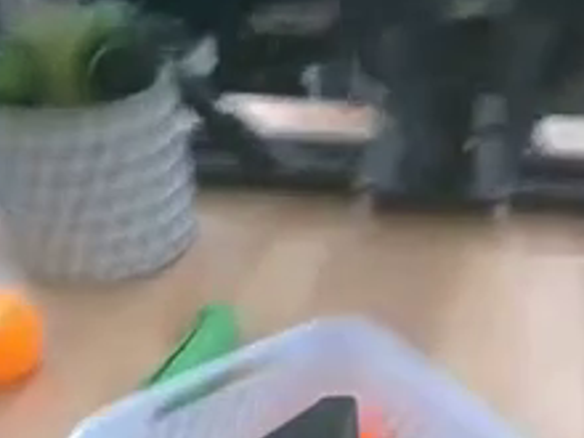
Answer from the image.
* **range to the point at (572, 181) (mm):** 683
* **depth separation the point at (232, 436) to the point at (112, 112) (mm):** 164
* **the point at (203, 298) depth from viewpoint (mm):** 608
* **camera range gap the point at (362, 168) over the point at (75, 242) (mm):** 103
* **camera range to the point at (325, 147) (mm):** 761
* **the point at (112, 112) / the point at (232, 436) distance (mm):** 249
